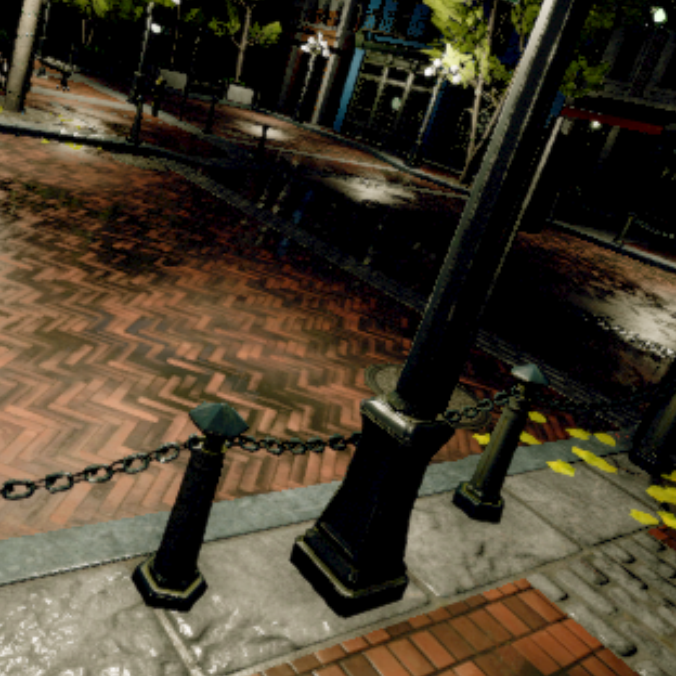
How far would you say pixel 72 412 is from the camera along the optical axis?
385 centimetres

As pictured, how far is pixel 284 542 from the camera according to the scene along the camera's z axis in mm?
3209

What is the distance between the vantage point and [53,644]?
2259mm

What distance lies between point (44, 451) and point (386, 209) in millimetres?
11927

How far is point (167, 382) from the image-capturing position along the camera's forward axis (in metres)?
4.58

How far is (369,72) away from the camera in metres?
30.4

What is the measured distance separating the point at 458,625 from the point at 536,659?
330 mm

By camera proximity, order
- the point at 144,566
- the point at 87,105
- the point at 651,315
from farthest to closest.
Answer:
the point at 87,105
the point at 651,315
the point at 144,566

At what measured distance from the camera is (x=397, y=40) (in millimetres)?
29332

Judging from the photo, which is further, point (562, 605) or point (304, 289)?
point (304, 289)

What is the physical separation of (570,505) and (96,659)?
3121 millimetres

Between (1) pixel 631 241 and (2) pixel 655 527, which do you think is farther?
(1) pixel 631 241

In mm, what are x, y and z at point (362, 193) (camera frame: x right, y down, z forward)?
(446, -3243, 15803)

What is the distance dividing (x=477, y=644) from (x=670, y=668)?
0.91 m

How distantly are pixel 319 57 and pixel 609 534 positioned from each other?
106ft

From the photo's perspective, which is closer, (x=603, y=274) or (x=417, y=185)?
(x=603, y=274)

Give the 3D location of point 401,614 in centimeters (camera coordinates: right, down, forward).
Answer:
(25, 117, 304)

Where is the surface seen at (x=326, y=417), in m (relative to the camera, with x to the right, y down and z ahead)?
(-0.12, 0.55, 4.87)

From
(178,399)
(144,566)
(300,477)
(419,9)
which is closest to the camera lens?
(144,566)

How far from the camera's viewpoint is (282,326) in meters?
6.30

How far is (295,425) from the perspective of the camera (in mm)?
4603

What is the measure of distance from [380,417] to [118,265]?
14.7 feet

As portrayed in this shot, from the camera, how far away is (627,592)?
12.5ft
